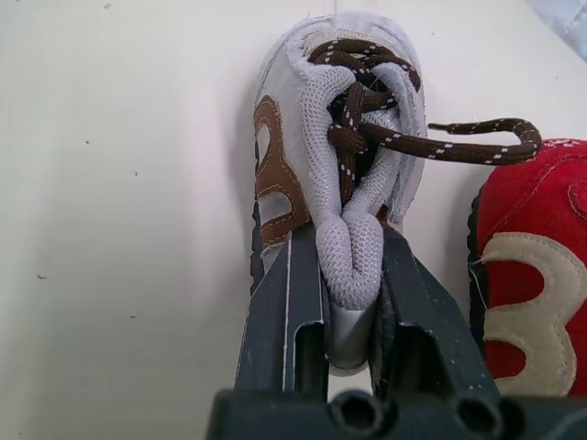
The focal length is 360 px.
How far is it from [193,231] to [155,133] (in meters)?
0.046

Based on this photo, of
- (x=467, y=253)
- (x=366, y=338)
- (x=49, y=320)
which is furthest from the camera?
(x=467, y=253)

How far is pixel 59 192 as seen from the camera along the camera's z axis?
0.121 meters

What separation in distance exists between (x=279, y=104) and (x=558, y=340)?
4.16 inches

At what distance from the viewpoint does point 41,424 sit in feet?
0.294

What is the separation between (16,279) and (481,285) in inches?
6.09

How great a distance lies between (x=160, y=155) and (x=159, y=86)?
0.124 feet

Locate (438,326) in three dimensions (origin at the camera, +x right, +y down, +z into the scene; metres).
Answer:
(0.025, 0.018, 0.060)

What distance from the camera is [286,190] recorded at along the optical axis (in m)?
0.096

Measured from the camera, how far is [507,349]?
0.375 feet

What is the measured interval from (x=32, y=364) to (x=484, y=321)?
14.1 centimetres

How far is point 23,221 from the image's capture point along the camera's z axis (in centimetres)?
11.4

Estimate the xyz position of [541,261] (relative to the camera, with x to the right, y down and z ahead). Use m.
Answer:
(0.080, 0.013, 0.113)

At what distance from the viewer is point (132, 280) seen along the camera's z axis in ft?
0.367

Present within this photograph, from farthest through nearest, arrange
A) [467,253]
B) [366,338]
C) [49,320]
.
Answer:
[467,253] → [49,320] → [366,338]

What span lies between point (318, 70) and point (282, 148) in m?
0.022

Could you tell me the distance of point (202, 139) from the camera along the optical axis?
14.4 centimetres

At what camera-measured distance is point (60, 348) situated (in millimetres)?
99

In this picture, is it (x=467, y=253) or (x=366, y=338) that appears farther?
(x=467, y=253)

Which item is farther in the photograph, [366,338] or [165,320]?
[165,320]

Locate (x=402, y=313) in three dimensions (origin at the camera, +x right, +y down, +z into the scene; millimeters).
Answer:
(19, 16, 61)

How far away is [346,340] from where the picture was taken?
0.236 ft

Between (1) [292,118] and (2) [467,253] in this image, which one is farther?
(2) [467,253]
